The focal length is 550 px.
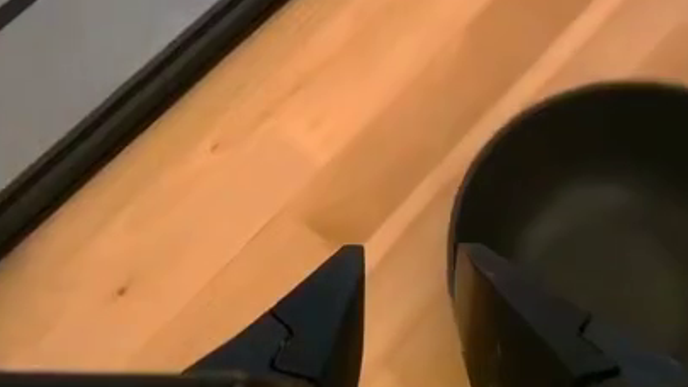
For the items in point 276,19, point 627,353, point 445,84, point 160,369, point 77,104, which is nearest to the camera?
point 627,353

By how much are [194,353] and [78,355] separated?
2.47 inches

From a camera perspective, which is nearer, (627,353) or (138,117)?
(627,353)

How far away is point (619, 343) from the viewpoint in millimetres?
65

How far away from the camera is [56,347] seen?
0.977 ft

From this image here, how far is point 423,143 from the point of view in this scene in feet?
1.020

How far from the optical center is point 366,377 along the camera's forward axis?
27.2cm

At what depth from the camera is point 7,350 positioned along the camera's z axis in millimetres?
301

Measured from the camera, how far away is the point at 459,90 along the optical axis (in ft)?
1.046

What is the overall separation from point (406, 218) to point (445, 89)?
8.3 cm

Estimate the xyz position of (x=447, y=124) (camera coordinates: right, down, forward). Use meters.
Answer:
(0.060, -0.040, 0.313)

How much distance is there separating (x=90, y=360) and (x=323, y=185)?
0.500 ft

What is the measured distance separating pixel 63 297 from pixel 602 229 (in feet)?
0.938

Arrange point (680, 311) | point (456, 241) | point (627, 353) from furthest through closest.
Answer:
point (680, 311) > point (456, 241) > point (627, 353)

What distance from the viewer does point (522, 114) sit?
223 mm

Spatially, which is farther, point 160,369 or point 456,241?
point 160,369

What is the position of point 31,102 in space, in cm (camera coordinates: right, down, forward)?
(-79.7, -23.3, 141.6)

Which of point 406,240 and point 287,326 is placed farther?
point 406,240

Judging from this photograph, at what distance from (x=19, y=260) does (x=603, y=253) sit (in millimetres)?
316

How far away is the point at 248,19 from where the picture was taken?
0.346 metres

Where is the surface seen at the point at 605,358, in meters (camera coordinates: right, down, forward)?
(0.029, 0.019, 0.061)

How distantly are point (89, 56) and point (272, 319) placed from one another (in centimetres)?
155.8

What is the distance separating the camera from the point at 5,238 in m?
0.314
